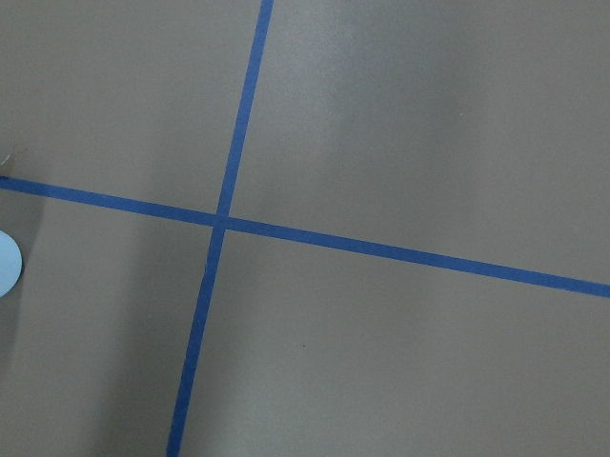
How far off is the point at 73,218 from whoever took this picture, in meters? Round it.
Somewhere near 0.35m.

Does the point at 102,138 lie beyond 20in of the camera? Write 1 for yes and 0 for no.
0

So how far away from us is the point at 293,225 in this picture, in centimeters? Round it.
It's about 35cm away.

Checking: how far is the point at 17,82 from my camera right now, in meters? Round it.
Somewhere near 0.36m.

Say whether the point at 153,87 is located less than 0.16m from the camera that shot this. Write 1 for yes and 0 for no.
0

